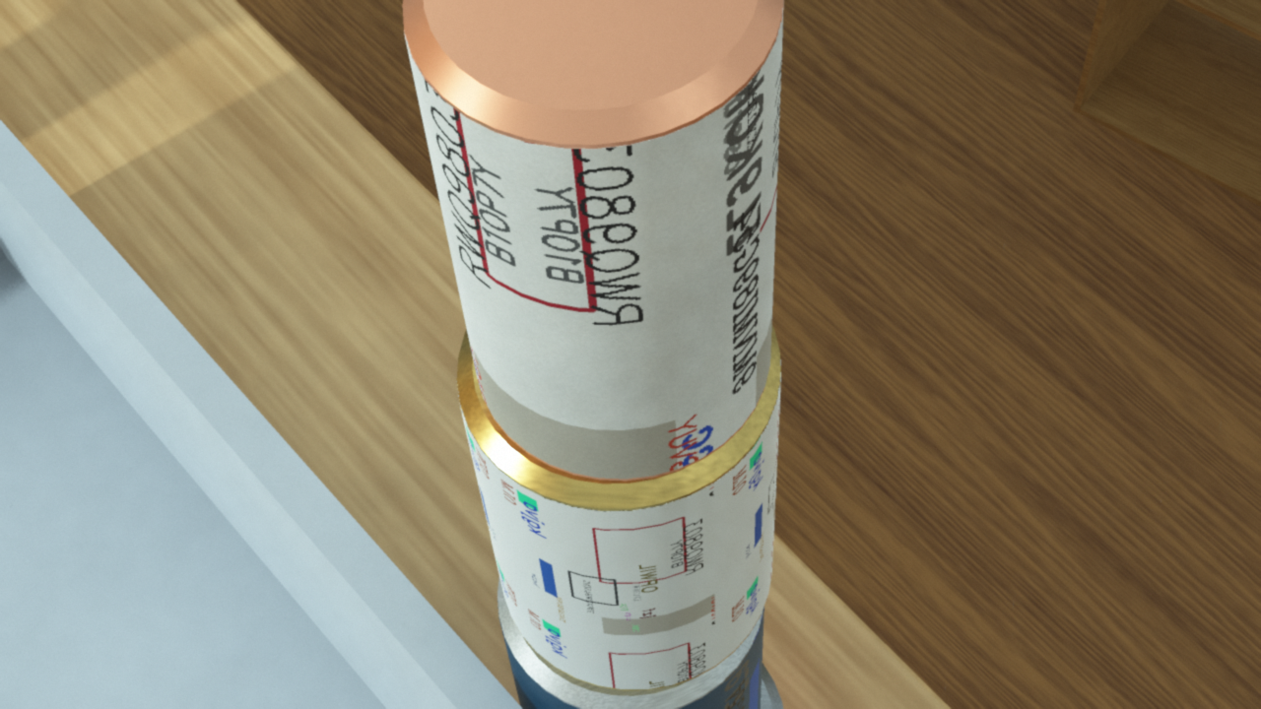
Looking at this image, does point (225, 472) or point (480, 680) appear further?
point (225, 472)

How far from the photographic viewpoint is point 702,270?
34.6cm

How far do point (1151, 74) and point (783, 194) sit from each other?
40.7 centimetres

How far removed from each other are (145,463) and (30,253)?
8.9cm

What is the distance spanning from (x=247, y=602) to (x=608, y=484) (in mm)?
305

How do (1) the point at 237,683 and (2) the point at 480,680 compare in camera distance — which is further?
(1) the point at 237,683

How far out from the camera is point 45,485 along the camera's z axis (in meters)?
0.704

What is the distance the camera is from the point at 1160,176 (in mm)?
1868

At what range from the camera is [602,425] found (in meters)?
0.383

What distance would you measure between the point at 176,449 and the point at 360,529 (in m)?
0.159

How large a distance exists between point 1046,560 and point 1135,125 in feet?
1.650

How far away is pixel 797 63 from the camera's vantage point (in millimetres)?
1968

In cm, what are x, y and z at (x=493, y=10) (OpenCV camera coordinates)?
(-2.3, -5.8, 31.8)

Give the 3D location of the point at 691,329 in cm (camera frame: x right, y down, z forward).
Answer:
(1.2, -0.5, 36.0)

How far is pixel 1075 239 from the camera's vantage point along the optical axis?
72.09 inches

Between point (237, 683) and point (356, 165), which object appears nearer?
point (237, 683)

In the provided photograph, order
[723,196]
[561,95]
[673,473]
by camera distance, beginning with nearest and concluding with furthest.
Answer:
[561,95], [723,196], [673,473]

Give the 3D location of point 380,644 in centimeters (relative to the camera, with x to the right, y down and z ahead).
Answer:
(-7.6, 8.8, 56.8)

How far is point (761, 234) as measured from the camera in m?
0.357

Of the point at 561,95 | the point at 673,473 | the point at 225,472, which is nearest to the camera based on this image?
the point at 561,95

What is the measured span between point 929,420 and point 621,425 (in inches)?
54.11

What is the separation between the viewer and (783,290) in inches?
71.39

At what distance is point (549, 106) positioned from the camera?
1.005 ft
